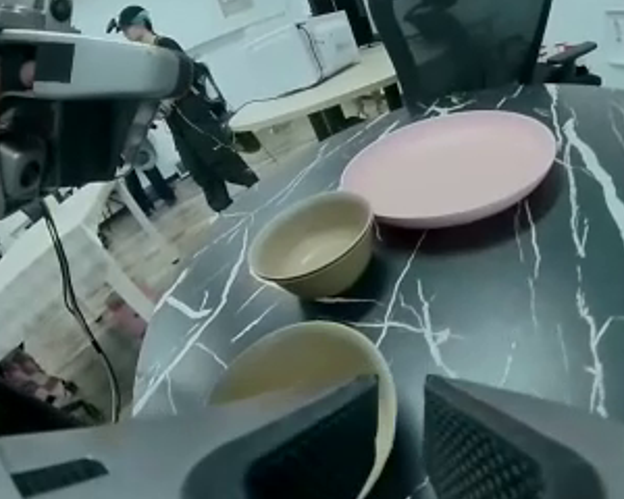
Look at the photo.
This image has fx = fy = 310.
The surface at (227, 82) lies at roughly 4.25 metres from the camera.
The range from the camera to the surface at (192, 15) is 3.66 metres.
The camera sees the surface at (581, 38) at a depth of 1.21 metres.
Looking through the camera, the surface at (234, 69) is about 4.21 metres away.
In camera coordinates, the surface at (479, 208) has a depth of 0.23 metres.
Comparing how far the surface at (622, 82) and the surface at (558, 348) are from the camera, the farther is the surface at (622, 82).
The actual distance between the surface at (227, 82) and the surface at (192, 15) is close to 1.03 metres.
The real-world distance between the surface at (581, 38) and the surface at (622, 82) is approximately 0.42 metres.
